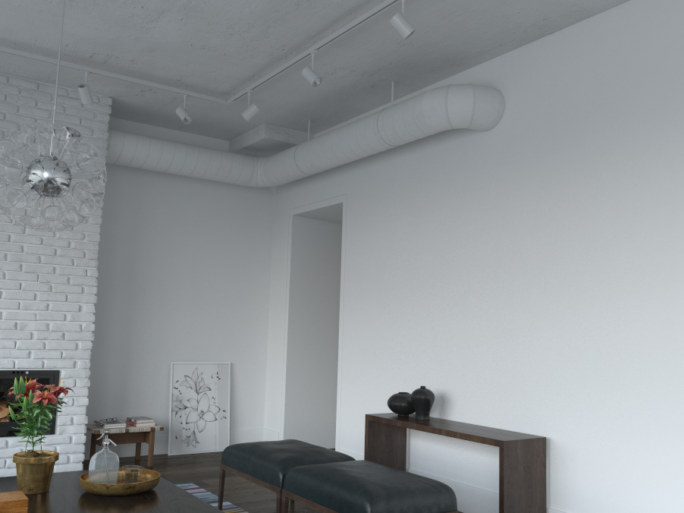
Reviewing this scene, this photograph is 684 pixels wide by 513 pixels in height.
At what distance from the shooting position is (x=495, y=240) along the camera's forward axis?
4.69 metres

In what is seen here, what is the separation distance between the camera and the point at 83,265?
568 centimetres

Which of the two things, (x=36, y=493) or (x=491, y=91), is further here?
(x=491, y=91)

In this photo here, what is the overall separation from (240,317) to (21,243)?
2.38m

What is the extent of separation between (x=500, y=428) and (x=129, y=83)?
3.99 m

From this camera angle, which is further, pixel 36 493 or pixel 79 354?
pixel 79 354

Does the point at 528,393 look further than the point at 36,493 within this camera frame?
Yes

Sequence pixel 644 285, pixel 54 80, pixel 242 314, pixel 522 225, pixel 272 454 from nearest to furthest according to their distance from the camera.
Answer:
pixel 644 285 → pixel 272 454 → pixel 522 225 → pixel 54 80 → pixel 242 314

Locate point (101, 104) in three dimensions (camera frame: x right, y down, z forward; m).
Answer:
(-2.10, -1.33, 5.88)

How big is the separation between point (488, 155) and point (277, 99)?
2.02 metres

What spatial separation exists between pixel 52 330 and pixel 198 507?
3023 mm

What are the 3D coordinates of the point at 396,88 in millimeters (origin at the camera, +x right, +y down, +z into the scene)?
(445, -1380, 5520)

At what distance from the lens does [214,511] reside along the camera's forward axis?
3013 millimetres

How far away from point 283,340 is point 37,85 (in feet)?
10.9

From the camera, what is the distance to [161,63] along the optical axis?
5.14m

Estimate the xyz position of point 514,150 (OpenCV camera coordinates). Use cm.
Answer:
(119, -73, 463)

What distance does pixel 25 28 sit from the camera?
461cm

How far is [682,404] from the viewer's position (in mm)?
3519

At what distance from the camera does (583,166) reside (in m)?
4.15

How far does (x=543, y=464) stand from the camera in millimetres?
4110

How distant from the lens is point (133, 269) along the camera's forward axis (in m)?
6.51

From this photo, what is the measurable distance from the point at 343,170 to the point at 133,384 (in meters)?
2.86

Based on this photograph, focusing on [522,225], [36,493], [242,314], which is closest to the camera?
[36,493]
